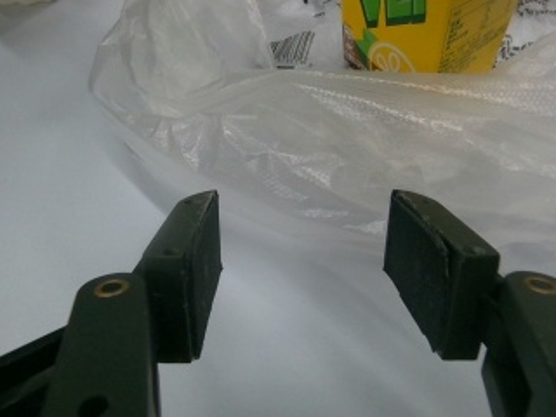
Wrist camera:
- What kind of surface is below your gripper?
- A plain, pale white surface
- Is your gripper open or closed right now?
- My gripper is open.
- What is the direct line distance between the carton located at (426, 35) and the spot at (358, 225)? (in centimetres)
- Roughly 7.8 cm.
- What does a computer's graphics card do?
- It processes and produces the images shown on the screen.
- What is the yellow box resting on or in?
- A clear plastic bag
